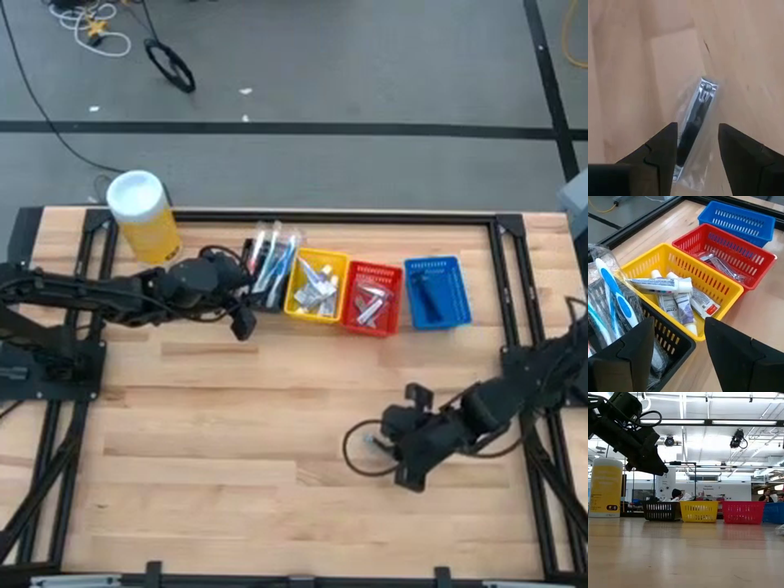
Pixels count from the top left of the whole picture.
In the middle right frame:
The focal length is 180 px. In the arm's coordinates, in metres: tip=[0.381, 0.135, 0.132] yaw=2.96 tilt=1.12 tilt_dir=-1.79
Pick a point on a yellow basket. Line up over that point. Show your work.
Yellow basket: pixel (651, 253)
Spot straight below the gripper: (667, 376)
Offset right in the picture: about -0.026 m
Offset up in the picture: about 0.186 m
Picture right, in the arm's axes = (cos(yaw), sin(yaw)) = (cos(2.96), sin(2.96)) = (-0.984, 0.181)
Picture up, in the arm's axes = (-sin(yaw), cos(yaw)) = (-0.181, -0.984)
Move = offset right * picture right + offset up * picture up = -0.026 * (-0.984, 0.181) + 0.186 * (-0.181, -0.984) = (-0.008, -0.188) m
New position = tip + move = (0.381, 0.135) + (-0.008, -0.188) = (0.373, -0.053) m
Distance to move = sqrt((-0.008)^2 + (-0.188)^2) = 0.188 m
Already lined up (within 0.02 m)? 0.188 >= 0.02, so no
